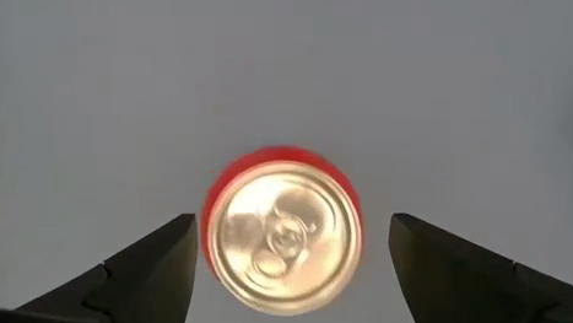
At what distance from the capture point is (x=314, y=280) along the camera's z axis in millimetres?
161

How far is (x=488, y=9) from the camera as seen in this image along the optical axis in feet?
0.982

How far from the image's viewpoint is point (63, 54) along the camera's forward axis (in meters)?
0.261

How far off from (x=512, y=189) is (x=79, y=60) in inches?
12.73

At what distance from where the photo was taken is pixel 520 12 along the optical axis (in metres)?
0.303

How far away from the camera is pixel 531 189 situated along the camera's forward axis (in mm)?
305

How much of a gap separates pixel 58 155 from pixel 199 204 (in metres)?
0.103

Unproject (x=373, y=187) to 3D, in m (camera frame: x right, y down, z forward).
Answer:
(0.061, 0.018, 0.289)

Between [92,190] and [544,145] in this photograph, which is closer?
[92,190]

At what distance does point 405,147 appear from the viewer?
0.292 m

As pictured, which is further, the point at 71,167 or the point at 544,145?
the point at 544,145

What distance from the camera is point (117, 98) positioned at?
0.266 metres

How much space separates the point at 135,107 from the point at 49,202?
88 millimetres

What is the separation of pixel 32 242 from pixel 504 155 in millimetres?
342

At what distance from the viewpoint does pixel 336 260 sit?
6.39 inches

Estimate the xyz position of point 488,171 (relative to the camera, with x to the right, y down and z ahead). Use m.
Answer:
(0.147, 0.007, 0.300)

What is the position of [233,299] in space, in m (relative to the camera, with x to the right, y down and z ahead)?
(-0.038, 0.097, 0.277)

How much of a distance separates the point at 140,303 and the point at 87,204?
0.748 feet

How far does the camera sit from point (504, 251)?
30.3 cm

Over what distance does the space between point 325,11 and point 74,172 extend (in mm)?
209
